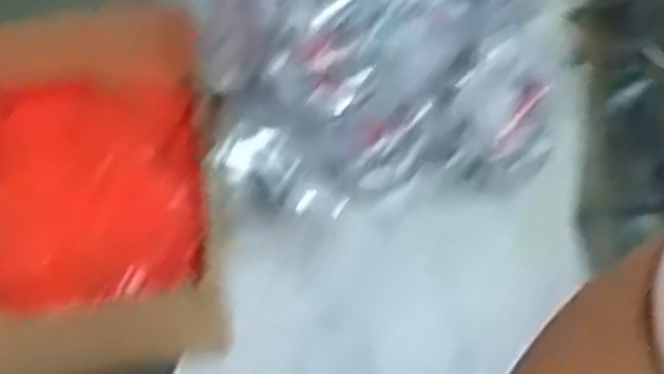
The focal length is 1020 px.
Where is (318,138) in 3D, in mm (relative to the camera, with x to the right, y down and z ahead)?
(-8, -29, 613)

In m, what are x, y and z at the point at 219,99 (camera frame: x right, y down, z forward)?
(-0.068, -0.053, 0.611)

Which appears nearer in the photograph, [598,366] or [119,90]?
[598,366]

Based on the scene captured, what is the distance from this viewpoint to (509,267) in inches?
24.32

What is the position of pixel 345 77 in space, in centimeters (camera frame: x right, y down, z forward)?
(0.8, -6.6, 60.9)

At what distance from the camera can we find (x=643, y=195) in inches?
24.78

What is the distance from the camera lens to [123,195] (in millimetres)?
631

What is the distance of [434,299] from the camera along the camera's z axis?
615mm

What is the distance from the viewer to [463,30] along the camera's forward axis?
2.161 feet

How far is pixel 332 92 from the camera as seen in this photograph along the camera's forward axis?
609 mm

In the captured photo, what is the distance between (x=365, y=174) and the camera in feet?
2.07

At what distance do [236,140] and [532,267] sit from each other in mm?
194

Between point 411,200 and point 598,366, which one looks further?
point 411,200

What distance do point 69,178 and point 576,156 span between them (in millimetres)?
312

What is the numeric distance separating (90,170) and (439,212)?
218 millimetres

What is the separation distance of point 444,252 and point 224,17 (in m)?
0.20

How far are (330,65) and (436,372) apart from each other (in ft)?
0.62

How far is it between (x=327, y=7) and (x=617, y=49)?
1.08 metres

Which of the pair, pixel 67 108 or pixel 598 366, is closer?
pixel 598 366

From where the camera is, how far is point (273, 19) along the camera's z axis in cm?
59.2

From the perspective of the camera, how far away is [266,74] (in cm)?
60.0
